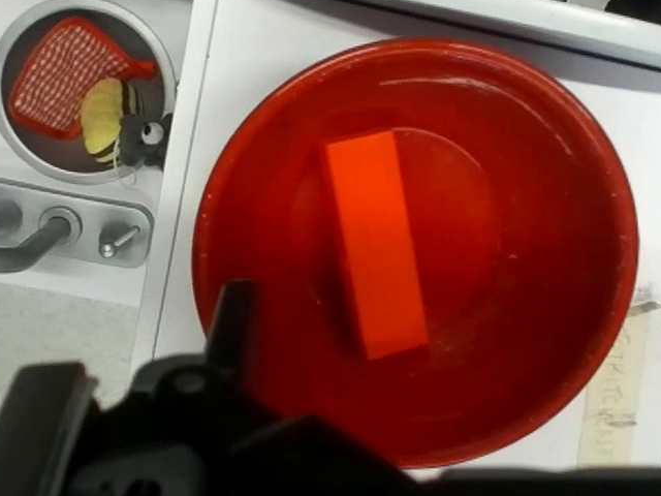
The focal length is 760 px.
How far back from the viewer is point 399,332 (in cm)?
31.1

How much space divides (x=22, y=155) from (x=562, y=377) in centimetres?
55.2

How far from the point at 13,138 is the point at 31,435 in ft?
2.064

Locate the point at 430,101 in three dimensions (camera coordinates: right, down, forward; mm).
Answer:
(38, -56, 290)

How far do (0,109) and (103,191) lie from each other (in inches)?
4.40

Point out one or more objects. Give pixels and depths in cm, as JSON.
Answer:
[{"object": "orange bowl", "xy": [490, 225], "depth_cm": 31.8}]

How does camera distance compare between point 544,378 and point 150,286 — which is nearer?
point 544,378

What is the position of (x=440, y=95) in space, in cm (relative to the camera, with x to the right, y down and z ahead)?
(4.1, -5.8, 28.3)

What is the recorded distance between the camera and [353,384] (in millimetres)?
299

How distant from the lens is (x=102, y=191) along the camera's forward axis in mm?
689

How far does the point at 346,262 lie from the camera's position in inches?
11.96

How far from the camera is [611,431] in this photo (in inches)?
13.64

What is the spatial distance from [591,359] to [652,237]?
82mm

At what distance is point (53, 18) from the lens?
2.123ft

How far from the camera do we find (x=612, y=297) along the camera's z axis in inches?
10.67

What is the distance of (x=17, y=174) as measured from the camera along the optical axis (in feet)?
2.236

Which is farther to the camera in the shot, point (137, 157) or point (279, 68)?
point (137, 157)

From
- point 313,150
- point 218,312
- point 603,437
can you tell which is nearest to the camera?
point 218,312
